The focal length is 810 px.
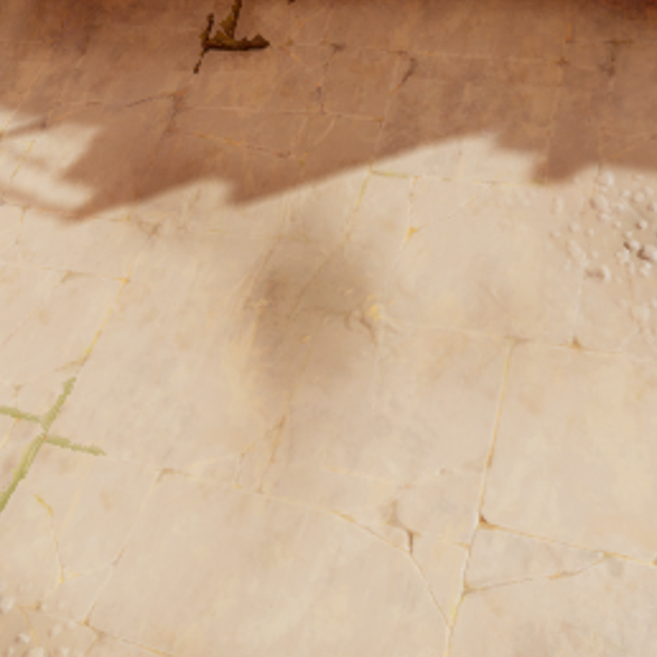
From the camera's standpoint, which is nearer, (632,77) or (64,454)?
(64,454)

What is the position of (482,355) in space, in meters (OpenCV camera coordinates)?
(0.86, 0.13, 4.55)

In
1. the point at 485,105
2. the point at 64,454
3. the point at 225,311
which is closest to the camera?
the point at 64,454

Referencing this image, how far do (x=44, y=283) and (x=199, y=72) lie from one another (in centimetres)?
206

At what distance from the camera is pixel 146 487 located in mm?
4522

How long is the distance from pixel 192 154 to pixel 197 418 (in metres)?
2.10

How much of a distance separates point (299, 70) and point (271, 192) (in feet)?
3.57

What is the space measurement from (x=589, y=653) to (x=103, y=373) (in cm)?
309

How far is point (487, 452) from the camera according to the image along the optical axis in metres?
4.27

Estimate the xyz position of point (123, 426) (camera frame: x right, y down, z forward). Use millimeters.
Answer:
(-1193, 552, 4786)

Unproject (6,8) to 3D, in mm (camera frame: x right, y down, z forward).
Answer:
(-2861, -2857, 7078)

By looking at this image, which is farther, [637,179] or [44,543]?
[637,179]

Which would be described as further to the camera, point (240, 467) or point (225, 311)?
point (225, 311)

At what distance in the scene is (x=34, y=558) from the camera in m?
4.38

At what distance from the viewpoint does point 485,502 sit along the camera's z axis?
4.13 metres

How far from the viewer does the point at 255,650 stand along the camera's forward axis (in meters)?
3.89

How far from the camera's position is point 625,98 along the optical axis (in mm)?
5164

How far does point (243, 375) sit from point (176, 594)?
1.27 metres

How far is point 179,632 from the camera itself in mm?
4005

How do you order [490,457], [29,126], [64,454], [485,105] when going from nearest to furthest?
[490,457]
[64,454]
[485,105]
[29,126]

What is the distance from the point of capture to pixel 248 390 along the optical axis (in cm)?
474

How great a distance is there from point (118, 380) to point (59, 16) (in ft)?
12.2

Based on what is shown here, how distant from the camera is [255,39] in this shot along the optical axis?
612 cm
